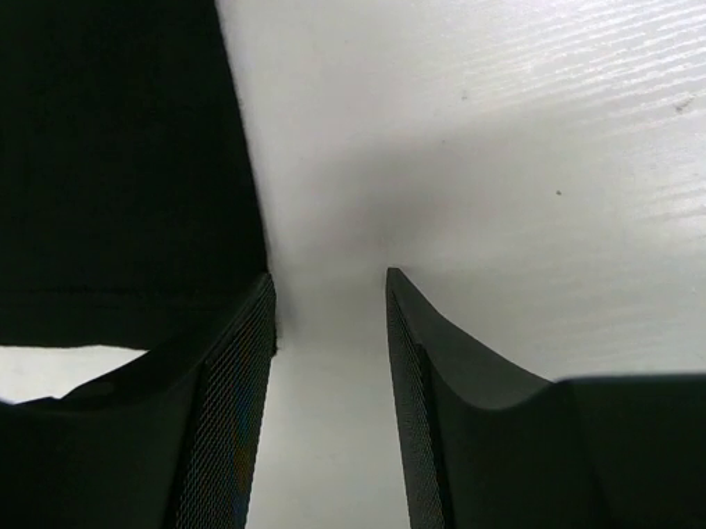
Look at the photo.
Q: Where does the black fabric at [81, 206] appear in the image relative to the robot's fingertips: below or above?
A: above
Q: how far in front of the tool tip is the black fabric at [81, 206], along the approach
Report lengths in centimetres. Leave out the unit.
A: 3.4
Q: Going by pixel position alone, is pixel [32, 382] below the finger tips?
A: yes
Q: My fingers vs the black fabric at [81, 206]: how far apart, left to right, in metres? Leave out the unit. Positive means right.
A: -0.081
